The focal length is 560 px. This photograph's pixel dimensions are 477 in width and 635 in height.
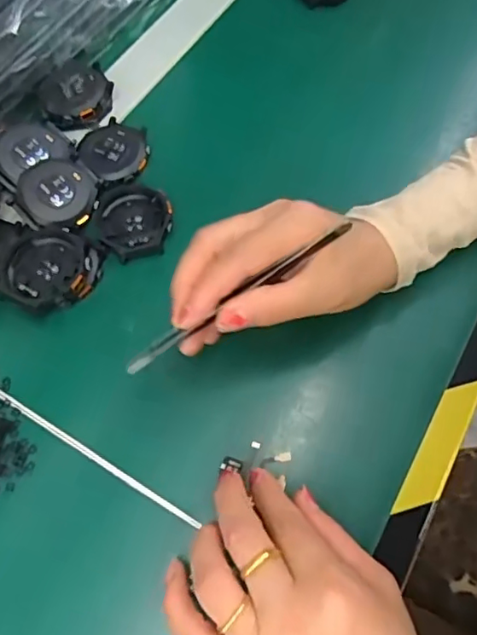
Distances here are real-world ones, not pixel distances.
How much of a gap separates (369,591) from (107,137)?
31.8 cm

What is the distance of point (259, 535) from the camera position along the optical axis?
0.256 metres

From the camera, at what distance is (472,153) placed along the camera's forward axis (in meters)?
0.324

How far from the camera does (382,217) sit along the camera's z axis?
0.309 m

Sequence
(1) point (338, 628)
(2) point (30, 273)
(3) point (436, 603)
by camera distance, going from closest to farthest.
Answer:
(1) point (338, 628), (2) point (30, 273), (3) point (436, 603)

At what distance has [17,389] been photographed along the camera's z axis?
0.333 m

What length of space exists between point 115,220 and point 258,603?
0.783 ft

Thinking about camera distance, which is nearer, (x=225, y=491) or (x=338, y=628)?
(x=338, y=628)

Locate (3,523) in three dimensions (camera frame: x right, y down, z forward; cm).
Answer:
(-11.9, 10.4, 31.0)

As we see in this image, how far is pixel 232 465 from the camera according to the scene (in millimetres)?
307

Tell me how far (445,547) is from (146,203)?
0.361 meters

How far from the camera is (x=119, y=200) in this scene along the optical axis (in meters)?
0.373

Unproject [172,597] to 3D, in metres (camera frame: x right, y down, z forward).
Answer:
(-0.028, 0.121, 0.262)

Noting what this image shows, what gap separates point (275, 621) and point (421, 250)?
0.194 meters

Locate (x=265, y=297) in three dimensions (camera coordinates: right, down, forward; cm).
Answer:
(1.4, -1.0, 27.2)

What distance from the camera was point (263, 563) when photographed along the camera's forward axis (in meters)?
0.250

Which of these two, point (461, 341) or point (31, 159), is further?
point (31, 159)

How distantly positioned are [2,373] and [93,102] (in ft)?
0.648

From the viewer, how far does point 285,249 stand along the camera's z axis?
10.53 inches

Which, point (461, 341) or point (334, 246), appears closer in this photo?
point (334, 246)

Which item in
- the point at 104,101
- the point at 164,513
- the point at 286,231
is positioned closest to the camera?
the point at 286,231

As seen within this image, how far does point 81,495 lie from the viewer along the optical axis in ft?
1.027

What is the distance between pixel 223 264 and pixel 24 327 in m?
0.152
